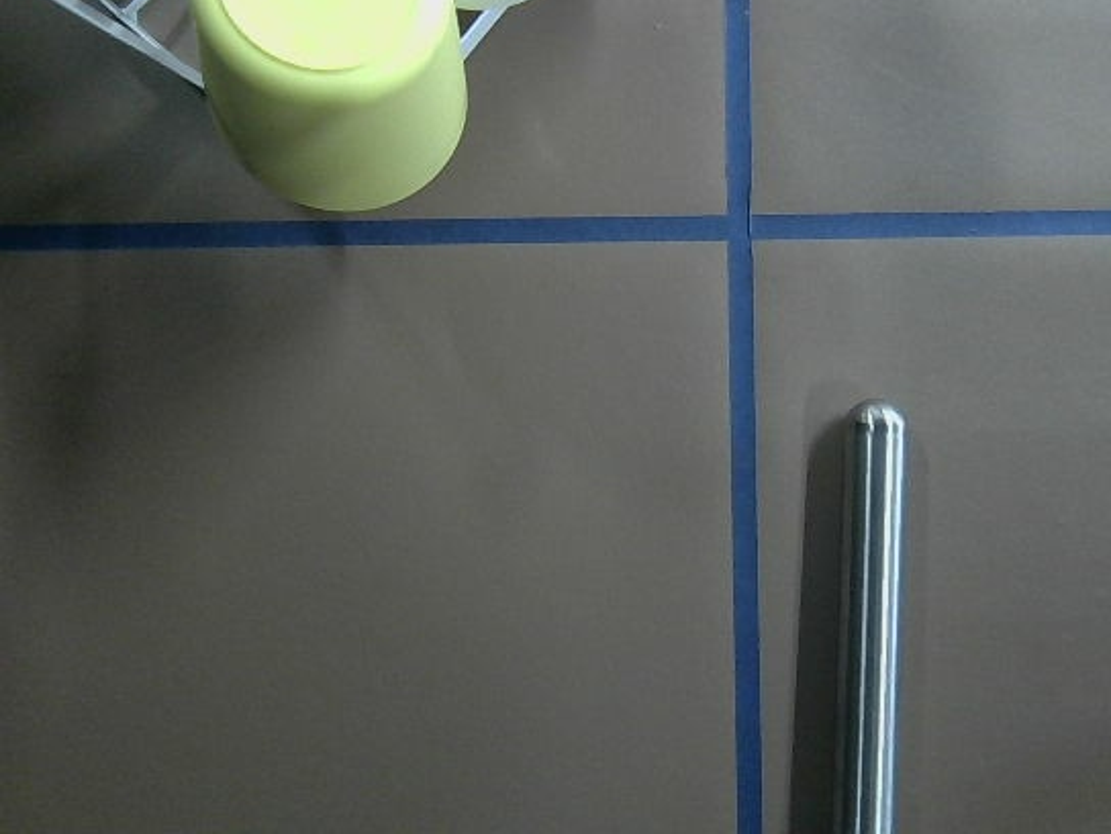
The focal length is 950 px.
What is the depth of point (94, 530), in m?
0.36
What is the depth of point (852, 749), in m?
0.36
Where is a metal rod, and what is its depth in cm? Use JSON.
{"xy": [879, 434], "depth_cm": 35.5}
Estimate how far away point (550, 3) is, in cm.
36.7
